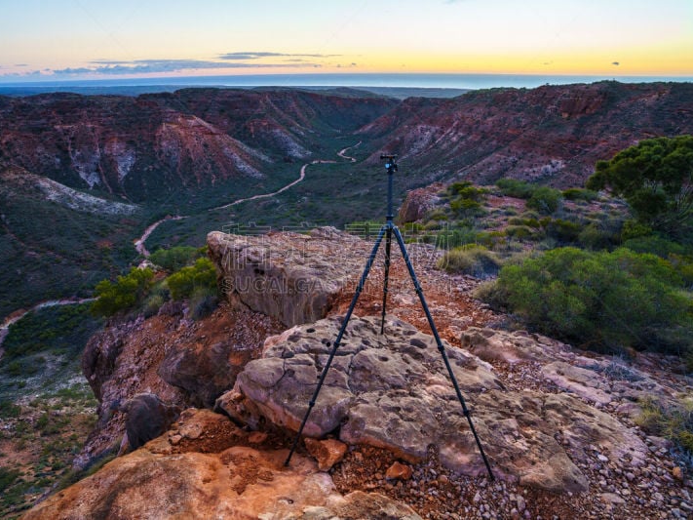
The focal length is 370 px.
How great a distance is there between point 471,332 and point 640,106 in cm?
4123

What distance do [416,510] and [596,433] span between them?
2207mm

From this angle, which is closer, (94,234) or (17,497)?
(17,497)

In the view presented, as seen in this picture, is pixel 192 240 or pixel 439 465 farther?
pixel 192 240

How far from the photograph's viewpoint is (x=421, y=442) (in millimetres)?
3610

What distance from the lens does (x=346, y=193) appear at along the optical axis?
142 ft

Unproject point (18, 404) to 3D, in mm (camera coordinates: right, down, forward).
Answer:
(-12961, 5686, 14373)

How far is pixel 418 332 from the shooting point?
18.1 feet

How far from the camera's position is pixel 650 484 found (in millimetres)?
3482

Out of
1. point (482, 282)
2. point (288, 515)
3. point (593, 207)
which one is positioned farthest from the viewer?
point (593, 207)

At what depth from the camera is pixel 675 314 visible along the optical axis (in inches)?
253

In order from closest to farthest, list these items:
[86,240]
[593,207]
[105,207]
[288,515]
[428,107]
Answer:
[288,515]
[593,207]
[86,240]
[105,207]
[428,107]

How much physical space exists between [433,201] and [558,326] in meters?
15.5

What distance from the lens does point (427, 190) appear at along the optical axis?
23.6m

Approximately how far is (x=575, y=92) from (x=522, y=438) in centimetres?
4710

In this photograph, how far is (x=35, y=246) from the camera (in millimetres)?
28036

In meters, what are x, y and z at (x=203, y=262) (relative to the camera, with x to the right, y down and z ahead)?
(-4.26, 0.09, 10.96)

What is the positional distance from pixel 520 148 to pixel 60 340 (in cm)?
4168

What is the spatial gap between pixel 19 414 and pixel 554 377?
1787 cm

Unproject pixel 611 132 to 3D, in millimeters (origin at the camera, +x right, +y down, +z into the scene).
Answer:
(23701, -11439, 34154)

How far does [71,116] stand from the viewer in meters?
49.7

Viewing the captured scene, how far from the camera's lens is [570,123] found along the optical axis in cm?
3809

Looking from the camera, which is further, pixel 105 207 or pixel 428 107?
pixel 428 107
